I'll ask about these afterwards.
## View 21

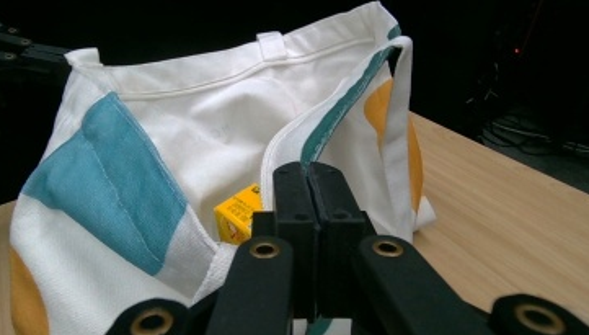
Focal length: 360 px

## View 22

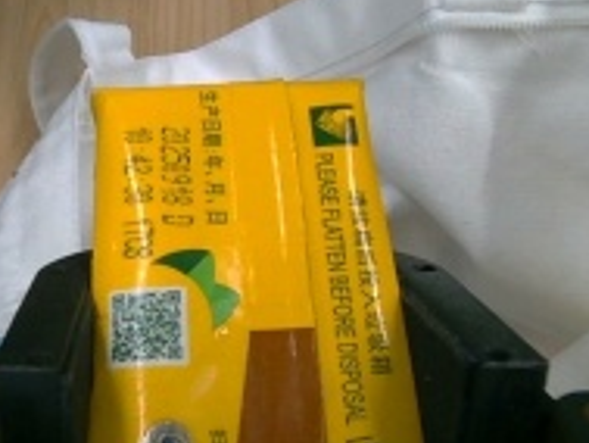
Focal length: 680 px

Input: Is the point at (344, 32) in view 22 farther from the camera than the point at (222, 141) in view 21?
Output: no
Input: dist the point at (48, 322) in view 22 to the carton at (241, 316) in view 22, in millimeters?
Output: 23
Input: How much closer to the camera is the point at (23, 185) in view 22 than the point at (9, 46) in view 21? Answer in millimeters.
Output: 40
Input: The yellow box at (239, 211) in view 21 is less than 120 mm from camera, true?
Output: no
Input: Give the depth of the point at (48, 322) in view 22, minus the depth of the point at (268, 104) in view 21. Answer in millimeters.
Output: -243
